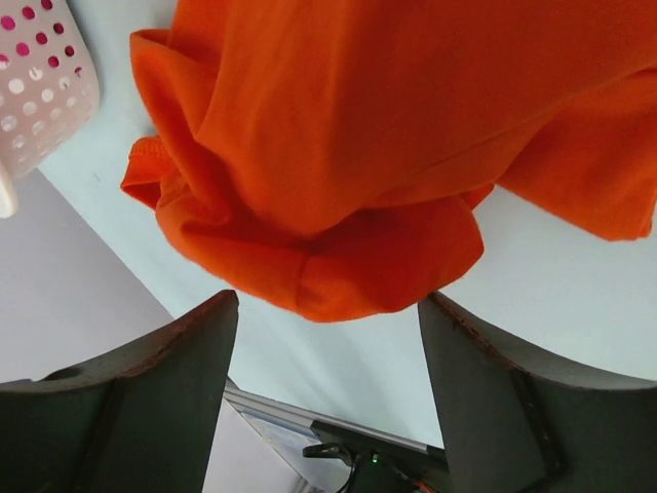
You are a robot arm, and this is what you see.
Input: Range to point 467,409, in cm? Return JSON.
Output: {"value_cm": 9.7}
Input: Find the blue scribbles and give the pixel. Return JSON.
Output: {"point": null}
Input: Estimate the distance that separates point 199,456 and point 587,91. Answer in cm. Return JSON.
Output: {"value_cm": 13.6}
